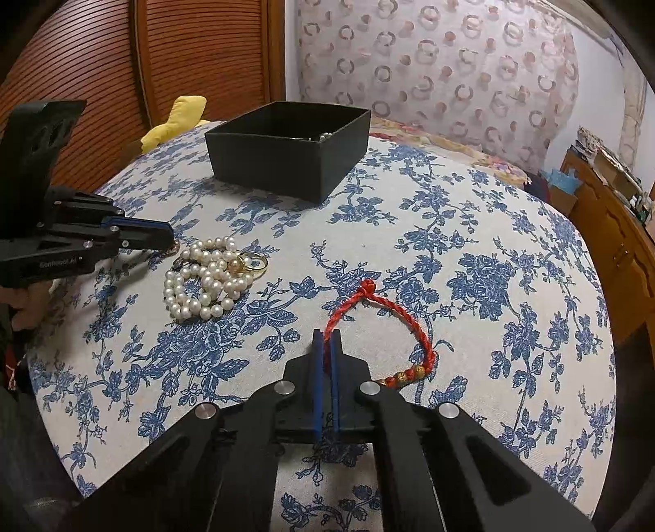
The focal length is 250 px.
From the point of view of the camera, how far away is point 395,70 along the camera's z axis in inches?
55.42

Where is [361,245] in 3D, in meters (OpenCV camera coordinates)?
(0.025, -0.022, 0.176)

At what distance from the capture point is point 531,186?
85.8cm

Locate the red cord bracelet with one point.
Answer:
[408,318]

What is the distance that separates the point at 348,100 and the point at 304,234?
2.170m

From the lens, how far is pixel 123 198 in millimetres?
239

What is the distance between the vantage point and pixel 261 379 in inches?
4.62

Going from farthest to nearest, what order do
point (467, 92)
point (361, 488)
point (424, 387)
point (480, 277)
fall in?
point (467, 92), point (480, 277), point (424, 387), point (361, 488)

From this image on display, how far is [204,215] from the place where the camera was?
20.2 centimetres

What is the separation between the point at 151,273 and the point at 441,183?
28.7 centimetres

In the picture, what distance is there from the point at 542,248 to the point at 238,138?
0.304 m

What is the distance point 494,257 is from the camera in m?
0.172

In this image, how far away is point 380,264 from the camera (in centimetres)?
16.5

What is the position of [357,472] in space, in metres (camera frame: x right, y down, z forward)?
(0.014, 0.089, 0.088)

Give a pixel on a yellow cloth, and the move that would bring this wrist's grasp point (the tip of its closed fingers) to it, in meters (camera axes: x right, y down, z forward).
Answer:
[180, 117], offset (-0.410, -0.483, 0.388)

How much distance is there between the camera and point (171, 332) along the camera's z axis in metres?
0.132

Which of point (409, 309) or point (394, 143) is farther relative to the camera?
point (394, 143)

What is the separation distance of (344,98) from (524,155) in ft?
5.134

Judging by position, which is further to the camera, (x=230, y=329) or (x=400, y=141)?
(x=400, y=141)
